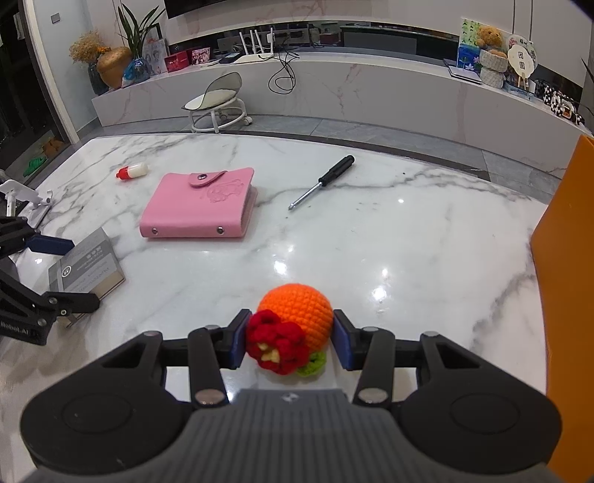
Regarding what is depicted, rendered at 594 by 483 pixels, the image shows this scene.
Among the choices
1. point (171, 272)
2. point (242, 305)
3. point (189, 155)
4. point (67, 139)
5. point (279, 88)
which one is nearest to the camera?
point (242, 305)

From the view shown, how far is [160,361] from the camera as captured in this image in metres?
0.08

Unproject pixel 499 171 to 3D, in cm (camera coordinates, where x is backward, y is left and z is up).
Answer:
(-90.4, -87.7, 33.4)

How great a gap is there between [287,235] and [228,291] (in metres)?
0.07

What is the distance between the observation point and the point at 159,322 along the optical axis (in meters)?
0.18

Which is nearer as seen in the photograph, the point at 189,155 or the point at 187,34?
the point at 189,155

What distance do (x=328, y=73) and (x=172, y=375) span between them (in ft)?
4.27

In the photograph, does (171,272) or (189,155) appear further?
(189,155)

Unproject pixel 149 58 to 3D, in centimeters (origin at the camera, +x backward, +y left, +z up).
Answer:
(-146.1, 103.2, 138.4)

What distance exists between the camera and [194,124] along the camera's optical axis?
128.4cm

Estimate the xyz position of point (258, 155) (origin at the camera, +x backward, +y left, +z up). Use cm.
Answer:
(-31.4, 4.0, 11.2)

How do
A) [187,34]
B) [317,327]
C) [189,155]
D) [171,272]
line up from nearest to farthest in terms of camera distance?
1. [317,327]
2. [171,272]
3. [189,155]
4. [187,34]

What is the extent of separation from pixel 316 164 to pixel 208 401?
0.880 feet

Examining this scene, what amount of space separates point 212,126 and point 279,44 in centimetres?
59.9

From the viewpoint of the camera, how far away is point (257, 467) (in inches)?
1.50

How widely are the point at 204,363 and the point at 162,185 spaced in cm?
23.5

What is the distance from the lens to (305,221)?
234 millimetres

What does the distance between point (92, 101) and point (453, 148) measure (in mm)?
2730

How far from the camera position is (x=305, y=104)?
1.24 m

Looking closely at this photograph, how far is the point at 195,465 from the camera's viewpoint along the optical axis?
0.04m

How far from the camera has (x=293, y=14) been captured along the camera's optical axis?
1.08 metres

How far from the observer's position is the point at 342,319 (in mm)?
117

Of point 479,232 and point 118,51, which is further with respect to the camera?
point 118,51
